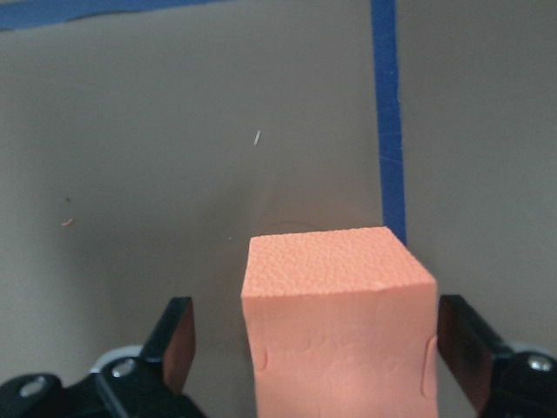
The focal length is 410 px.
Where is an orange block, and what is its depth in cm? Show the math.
Position in the image: (339, 304)
Opposite edges: (245, 322), (435, 322)
Apparent size = 435 − 245 = 190 px
Actual size ≈ 5.6 cm
Depth = focal length × actual size / apparent size = 410 × 5.6 / 190 = 12.1 cm
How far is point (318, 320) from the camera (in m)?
0.12
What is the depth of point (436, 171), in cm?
17.3
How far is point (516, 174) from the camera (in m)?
0.17
